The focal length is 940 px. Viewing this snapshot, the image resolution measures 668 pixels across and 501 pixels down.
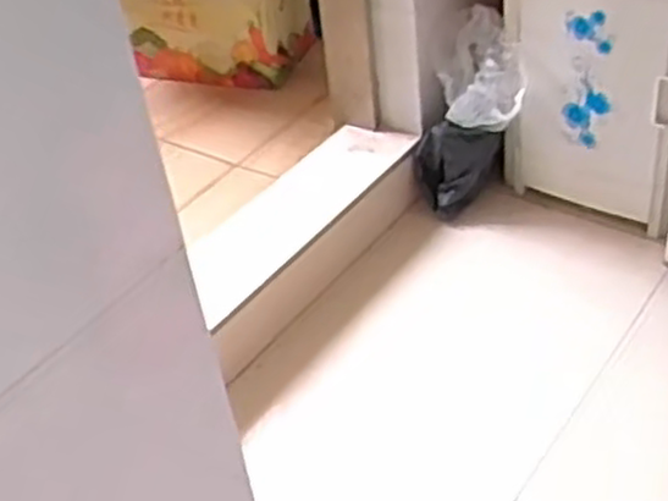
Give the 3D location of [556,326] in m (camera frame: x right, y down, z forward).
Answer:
(0.270, 0.093, 1.135)

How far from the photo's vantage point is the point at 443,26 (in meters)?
1.240

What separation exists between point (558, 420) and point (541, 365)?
0.305ft

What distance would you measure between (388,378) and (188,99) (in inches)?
27.11

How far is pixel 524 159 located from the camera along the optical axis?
1256mm

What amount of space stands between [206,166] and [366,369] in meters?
0.507

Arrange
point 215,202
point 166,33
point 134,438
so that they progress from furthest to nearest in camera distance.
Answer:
point 166,33 > point 215,202 > point 134,438

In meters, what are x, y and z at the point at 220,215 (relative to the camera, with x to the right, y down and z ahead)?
(-0.153, -0.047, 1.274)

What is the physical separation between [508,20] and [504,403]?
0.475m

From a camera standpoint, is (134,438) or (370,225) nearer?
(134,438)

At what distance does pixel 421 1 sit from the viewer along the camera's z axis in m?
1.247

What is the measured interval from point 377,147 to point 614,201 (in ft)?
1.063

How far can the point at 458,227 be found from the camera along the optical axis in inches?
50.17

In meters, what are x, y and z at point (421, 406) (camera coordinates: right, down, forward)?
(0.099, 0.176, 1.058)

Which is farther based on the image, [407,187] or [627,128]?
[407,187]

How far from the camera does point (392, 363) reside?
1117 millimetres

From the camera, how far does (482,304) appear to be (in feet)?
3.864

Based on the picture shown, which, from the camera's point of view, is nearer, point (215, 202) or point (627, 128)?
point (627, 128)

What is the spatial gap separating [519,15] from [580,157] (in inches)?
7.70

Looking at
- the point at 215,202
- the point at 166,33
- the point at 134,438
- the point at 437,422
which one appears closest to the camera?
the point at 134,438

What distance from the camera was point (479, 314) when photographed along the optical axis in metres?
1.165

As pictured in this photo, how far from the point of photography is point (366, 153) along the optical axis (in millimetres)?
1278

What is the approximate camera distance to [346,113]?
1315 millimetres
